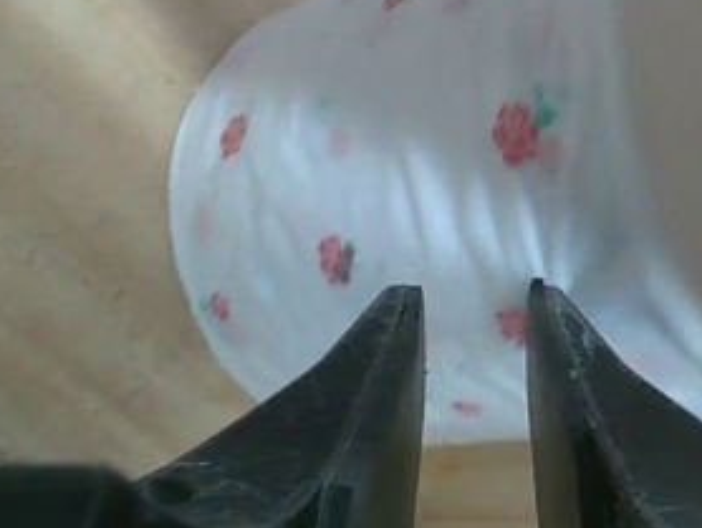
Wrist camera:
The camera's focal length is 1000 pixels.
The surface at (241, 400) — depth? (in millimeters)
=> 219 millimeters.
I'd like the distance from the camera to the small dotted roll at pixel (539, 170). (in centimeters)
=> 14.3 centimeters.
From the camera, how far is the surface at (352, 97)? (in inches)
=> 6.7 inches.
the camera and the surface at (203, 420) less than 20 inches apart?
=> Yep.
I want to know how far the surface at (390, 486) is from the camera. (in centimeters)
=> 10.3 centimeters.
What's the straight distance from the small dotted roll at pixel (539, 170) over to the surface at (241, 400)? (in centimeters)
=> 10.1 centimeters.
